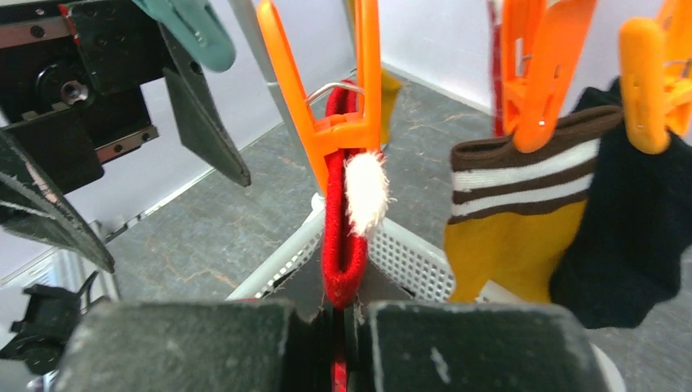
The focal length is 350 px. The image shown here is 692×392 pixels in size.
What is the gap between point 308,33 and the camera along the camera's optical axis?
0.797 m

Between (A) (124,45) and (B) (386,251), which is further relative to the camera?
(B) (386,251)

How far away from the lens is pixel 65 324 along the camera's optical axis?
43.6cm

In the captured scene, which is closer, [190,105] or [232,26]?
[190,105]

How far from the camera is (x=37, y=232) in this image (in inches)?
7.42

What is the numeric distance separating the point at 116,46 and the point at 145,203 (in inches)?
25.70

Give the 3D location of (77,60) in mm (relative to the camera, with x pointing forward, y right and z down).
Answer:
(205, -156, -81)

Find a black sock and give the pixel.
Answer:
[628,246]

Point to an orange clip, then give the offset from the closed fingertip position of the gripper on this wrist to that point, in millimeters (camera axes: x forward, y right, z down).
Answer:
(343, 122), offset (-60, 1, -36)

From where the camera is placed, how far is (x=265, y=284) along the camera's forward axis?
0.427m

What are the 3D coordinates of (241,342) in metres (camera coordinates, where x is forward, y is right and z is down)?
(0.032, -0.009, 0.013)

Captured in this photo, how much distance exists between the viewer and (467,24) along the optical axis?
610 millimetres

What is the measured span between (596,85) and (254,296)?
22.10 inches

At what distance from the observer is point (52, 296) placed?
1.449 ft

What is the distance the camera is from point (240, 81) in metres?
0.760

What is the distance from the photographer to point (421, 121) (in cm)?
68.5

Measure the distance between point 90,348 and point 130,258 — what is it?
0.717 metres

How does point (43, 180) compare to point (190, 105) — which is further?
point (190, 105)

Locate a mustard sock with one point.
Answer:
(506, 246)

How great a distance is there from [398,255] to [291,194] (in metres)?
0.273
